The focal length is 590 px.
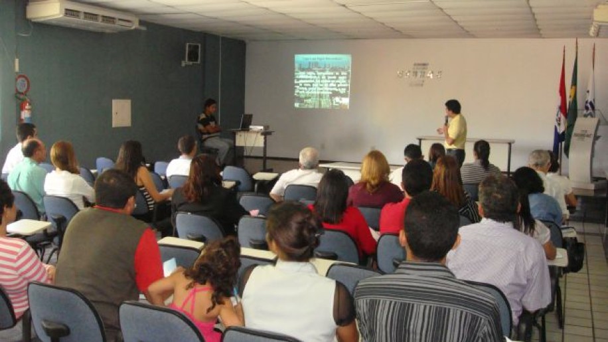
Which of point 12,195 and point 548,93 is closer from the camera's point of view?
point 12,195

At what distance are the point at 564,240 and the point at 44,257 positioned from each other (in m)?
4.61

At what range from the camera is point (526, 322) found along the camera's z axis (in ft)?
9.90

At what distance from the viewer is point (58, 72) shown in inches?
327

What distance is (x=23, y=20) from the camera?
762 centimetres

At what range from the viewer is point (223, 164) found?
34.8ft

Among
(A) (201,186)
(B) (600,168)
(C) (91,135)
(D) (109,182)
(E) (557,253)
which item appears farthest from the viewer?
(B) (600,168)

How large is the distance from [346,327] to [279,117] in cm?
1117

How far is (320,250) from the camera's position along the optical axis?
144 inches

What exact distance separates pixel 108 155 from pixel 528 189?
693cm

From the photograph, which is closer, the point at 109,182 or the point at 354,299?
the point at 354,299

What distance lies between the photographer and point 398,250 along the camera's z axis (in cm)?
343

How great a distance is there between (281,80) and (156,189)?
7.91 m

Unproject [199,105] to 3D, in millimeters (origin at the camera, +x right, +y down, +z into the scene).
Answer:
(-2069, -1287, 11641)

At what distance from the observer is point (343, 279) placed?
103 inches

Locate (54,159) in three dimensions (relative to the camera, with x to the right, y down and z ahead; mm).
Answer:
(-2099, -95, 4953)

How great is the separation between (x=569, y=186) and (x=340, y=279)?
13.4 feet

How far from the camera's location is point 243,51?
13.1m

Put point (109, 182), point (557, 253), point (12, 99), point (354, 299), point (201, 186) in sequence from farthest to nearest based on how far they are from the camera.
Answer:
1. point (12, 99)
2. point (201, 186)
3. point (557, 253)
4. point (109, 182)
5. point (354, 299)

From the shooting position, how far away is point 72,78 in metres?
8.55

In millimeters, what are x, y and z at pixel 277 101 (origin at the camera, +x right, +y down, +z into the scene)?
(-596, -1544, 13031)

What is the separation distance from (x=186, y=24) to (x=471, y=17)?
15.8ft

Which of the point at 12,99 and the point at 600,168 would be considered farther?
the point at 600,168
